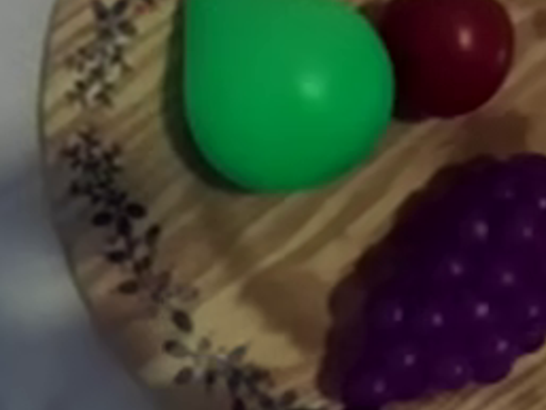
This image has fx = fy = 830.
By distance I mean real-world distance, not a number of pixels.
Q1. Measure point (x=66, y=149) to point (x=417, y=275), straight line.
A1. 5.3 inches

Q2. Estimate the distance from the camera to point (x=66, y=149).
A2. 11.6 inches

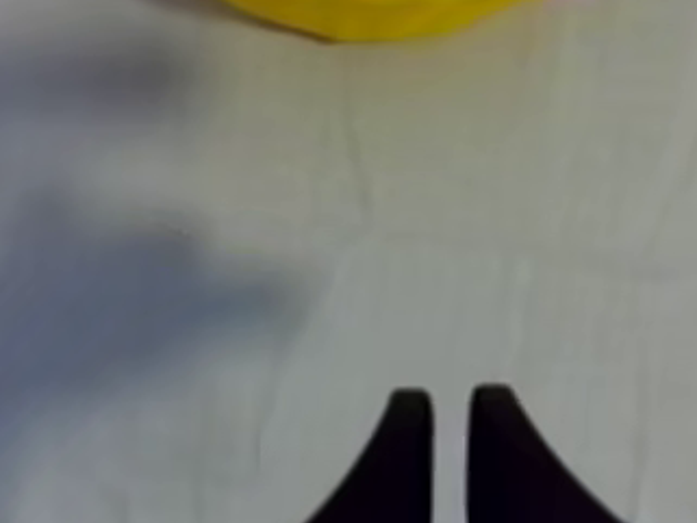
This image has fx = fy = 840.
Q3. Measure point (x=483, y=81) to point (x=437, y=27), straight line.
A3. 1.7 inches

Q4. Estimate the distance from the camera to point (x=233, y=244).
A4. 14.7 inches

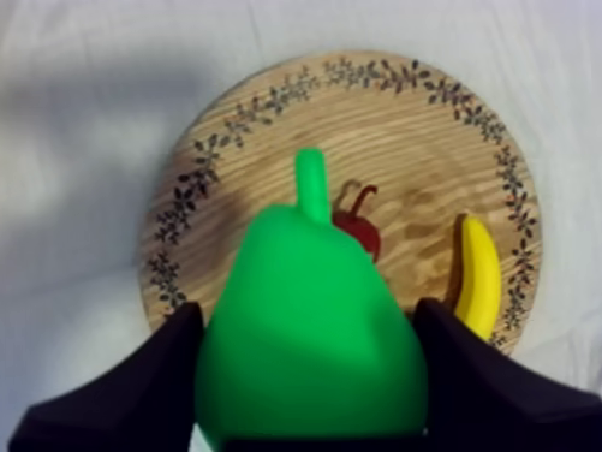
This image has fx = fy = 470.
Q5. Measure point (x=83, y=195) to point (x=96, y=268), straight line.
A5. 2.2 inches

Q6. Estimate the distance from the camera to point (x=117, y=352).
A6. 13.2 inches

